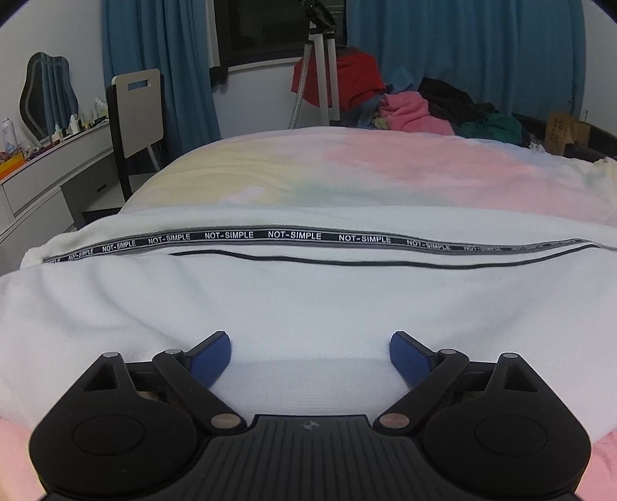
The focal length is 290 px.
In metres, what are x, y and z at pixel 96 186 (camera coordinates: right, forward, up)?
(-1.370, 1.380, 0.529)

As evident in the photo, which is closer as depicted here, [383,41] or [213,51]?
[383,41]

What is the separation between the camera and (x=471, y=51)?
1035mm

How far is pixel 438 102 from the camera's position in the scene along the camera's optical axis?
1113 millimetres

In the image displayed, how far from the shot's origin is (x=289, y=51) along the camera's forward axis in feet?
4.363

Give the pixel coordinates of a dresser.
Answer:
(49, 169)

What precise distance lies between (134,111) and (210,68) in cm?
71.0

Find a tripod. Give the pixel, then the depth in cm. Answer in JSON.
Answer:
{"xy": [324, 77], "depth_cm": 93.4}

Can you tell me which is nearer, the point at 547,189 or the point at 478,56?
the point at 547,189

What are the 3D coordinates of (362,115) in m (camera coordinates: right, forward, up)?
(0.245, 1.264, 0.768)

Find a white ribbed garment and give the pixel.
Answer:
[308,301]

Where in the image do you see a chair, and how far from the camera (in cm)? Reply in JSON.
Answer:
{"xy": [135, 111], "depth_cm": 96.1}

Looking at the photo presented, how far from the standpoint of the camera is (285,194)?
359 mm

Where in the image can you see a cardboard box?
(567, 130)

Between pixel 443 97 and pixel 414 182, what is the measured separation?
1.171 metres

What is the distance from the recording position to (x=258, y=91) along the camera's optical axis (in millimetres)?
1474

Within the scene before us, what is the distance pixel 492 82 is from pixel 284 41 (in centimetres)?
123.5

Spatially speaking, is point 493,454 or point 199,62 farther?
point 199,62

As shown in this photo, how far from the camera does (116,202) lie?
1.131 meters

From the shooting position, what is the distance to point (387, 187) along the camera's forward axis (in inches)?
14.31

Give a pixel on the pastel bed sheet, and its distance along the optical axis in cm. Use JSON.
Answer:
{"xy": [347, 169], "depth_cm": 40.5}

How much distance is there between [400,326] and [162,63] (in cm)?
202.6

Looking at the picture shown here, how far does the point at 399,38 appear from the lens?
1.095 m
